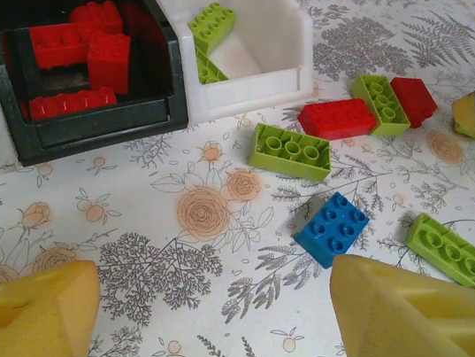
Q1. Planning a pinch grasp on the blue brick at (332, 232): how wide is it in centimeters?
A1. about 3.1 cm

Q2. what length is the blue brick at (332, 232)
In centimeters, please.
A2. about 4.9 cm

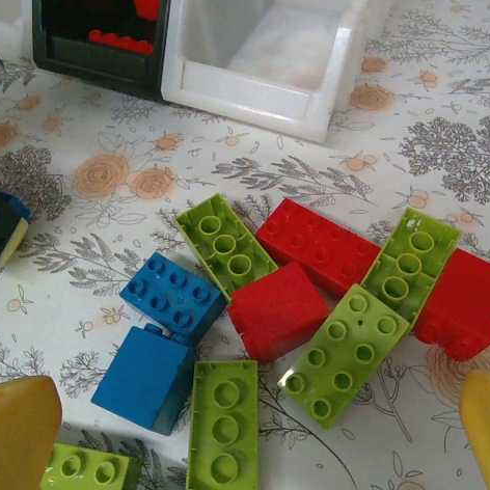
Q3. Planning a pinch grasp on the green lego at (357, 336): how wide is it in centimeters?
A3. about 3.1 cm

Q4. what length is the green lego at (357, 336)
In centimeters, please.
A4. about 6.2 cm

